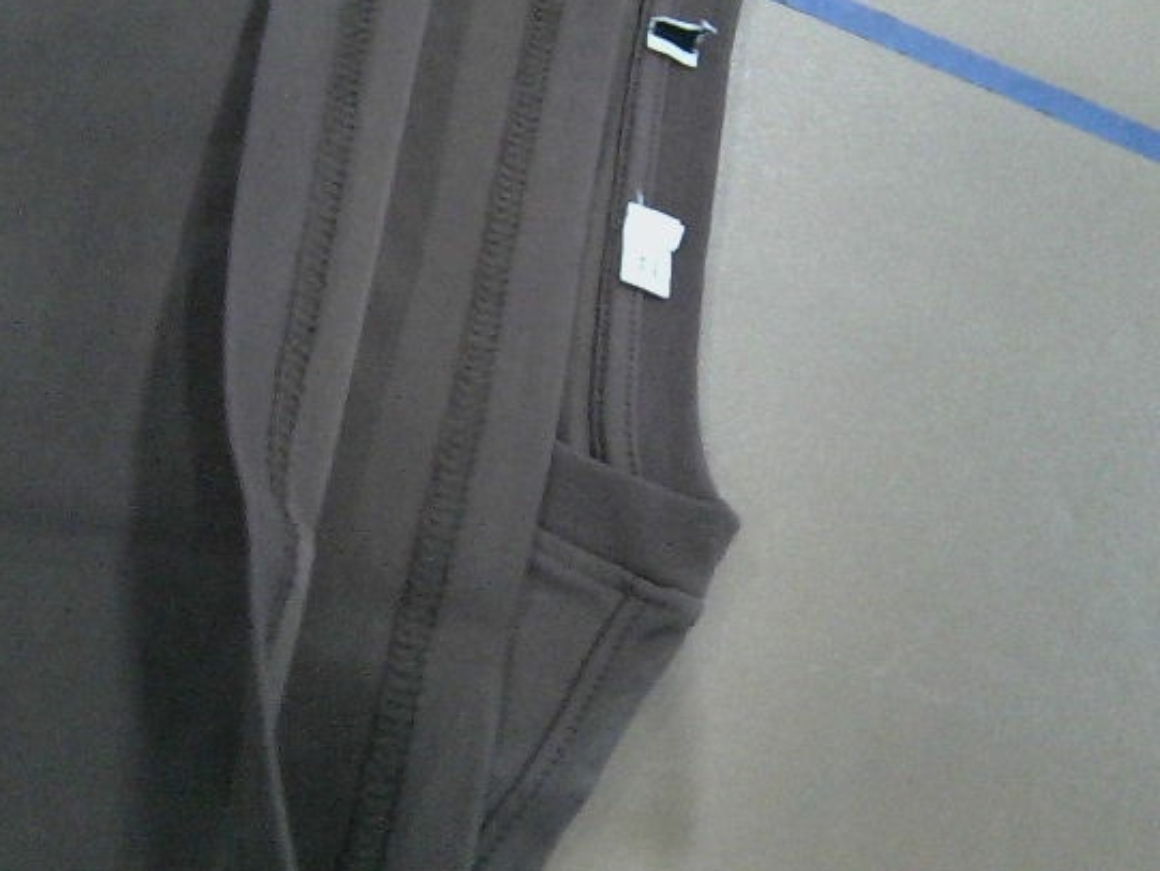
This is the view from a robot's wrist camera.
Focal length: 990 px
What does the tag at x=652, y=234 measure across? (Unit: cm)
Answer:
1.2 centimeters
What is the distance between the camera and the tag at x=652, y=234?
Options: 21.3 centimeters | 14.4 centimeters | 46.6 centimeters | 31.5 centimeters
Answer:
21.3 centimeters
